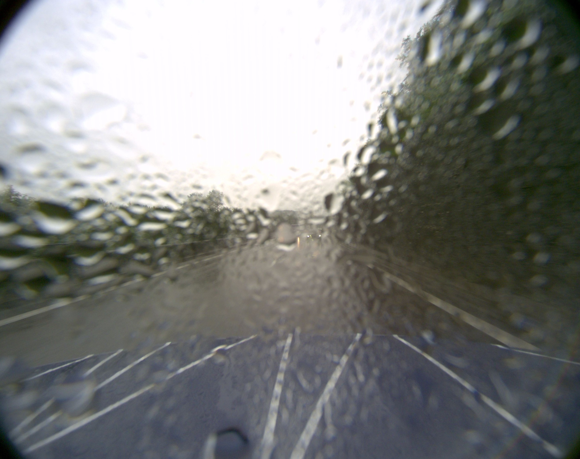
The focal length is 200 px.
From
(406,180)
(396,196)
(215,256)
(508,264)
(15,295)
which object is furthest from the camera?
(215,256)

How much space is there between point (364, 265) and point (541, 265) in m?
5.44

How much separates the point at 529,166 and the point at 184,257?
1374cm

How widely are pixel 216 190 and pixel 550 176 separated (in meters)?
29.2

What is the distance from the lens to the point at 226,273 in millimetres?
8039

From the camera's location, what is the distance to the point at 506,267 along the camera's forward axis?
4.22 metres

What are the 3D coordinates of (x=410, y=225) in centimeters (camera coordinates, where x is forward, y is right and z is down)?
(839, 490, -25)

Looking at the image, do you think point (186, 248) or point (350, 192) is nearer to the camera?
point (186, 248)

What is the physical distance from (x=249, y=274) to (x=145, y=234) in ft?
58.6

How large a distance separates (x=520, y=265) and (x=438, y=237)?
2.62 metres

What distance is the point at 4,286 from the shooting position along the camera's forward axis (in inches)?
188

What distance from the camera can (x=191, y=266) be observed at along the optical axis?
32.1 feet

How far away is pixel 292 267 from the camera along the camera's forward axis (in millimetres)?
8664

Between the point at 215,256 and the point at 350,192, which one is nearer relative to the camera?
the point at 215,256

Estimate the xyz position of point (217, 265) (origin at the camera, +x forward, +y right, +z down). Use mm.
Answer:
(9948, -3586, 1629)

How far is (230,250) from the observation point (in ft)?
54.4

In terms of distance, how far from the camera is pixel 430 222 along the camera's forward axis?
7.14m

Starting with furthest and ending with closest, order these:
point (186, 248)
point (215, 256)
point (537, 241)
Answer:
point (215, 256), point (186, 248), point (537, 241)

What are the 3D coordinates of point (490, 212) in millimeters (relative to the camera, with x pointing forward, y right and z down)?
(4837, 4740, -463)

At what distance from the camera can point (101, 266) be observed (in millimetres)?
7012

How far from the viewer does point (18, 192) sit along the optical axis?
18.3m

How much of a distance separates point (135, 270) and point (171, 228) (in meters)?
12.2

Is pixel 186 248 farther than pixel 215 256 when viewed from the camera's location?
No
